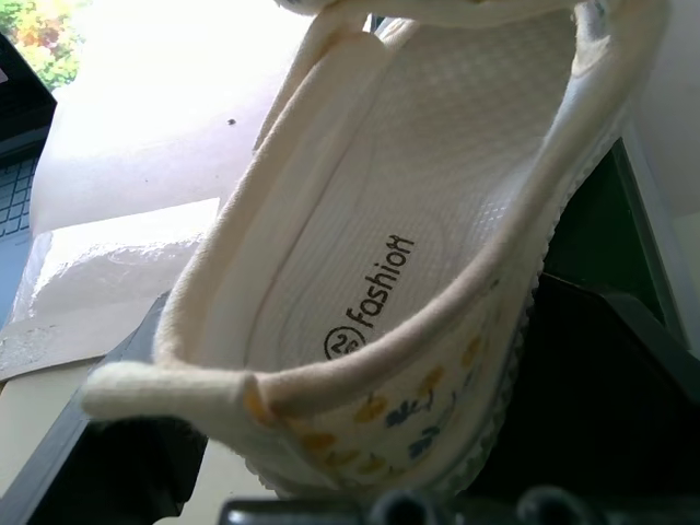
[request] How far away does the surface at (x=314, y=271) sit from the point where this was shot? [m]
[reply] About 0.092 metres.
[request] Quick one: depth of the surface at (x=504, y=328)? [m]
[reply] About 0.072 metres.
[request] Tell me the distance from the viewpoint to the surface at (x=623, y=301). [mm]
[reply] About 72 millimetres.
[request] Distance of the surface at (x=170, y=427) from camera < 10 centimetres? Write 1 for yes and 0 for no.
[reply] 1
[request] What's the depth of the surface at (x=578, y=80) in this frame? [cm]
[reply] About 7.6 centimetres.
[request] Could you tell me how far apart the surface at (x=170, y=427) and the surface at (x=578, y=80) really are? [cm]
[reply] About 9.1 centimetres.
